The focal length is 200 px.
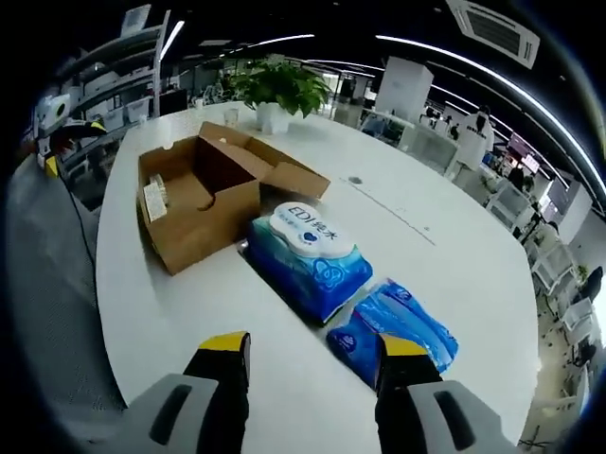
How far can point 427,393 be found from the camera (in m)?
0.046

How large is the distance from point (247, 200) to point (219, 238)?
0.065 metres

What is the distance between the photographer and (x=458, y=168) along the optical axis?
1919mm

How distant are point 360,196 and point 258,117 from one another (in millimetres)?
548

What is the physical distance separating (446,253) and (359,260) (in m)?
0.271

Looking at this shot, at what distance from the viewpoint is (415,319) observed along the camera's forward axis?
0.175 meters

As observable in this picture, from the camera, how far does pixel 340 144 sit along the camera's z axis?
71.3 cm

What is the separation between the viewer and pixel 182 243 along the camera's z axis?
205 millimetres

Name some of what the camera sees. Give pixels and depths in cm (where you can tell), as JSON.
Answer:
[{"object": "smaller blue pack", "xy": [393, 332]}, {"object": "larger wipes pack", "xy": [308, 255], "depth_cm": 20.2}]

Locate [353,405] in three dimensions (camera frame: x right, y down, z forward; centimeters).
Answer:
(4.3, 16.9, 15.5)

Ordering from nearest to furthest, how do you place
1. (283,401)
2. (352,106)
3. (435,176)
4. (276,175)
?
1. (283,401)
2. (276,175)
3. (435,176)
4. (352,106)

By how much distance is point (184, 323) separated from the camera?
0.183 metres

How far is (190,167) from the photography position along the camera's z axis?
39.8 cm

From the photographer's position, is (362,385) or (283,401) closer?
(283,401)

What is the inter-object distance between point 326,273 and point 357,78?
22.172 ft

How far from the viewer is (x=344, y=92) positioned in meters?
4.880

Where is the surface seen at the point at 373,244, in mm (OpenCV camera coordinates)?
(104, 1, 332)

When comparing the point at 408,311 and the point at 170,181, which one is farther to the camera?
the point at 170,181
